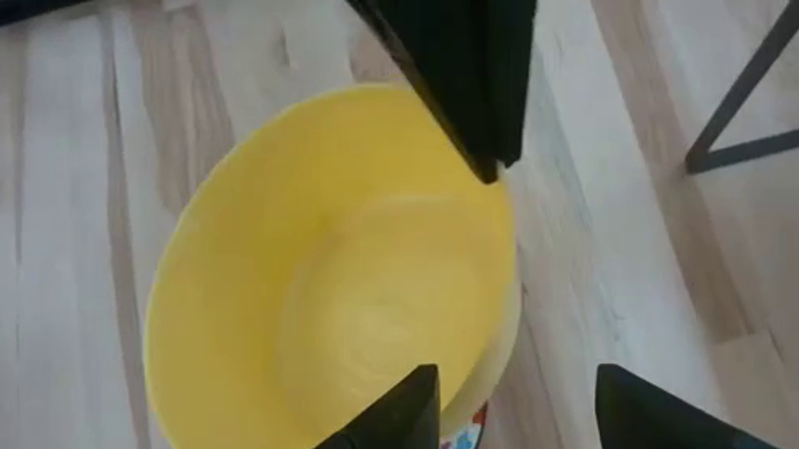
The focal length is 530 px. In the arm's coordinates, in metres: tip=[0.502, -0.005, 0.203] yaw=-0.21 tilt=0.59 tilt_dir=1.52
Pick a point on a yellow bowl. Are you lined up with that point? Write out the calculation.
Yellow bowl: pixel (335, 275)
Spot straight below the gripper: (524, 404)
Error right in the picture ≈ -0.065 m
Error up in the picture ≈ 0.040 m
Picture right, in the arm's axes = (cos(yaw), sin(yaw)) = (cos(-0.21), sin(-0.21)) = (0.978, -0.208)
Picture up, in the arm's axes = (-sin(yaw), cos(yaw)) = (0.208, 0.978)
Move = error right * picture right + error up * picture up = -0.065 * (0.978, -0.208) + 0.040 * (0.208, 0.978) = (-0.055, 0.053) m
Target = tip + move = (0.502, -0.005) + (-0.055, 0.053) = (0.447, 0.048) m
Length of the move = sqrt((-0.055)^2 + 0.053^2) = 0.076 m
Lined up (within 0.02 m)? 0.076 >= 0.02, so no
